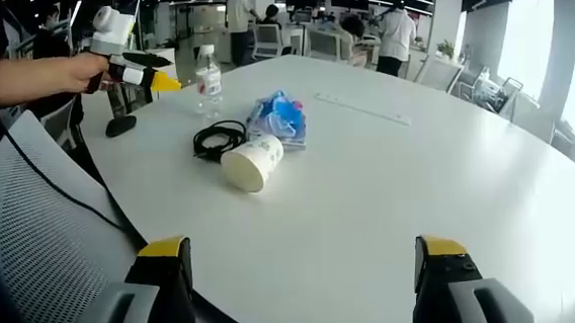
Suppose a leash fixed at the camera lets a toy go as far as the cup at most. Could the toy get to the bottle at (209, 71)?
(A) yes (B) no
(B) no

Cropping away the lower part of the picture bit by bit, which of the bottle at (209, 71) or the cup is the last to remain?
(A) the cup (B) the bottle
(B) the bottle

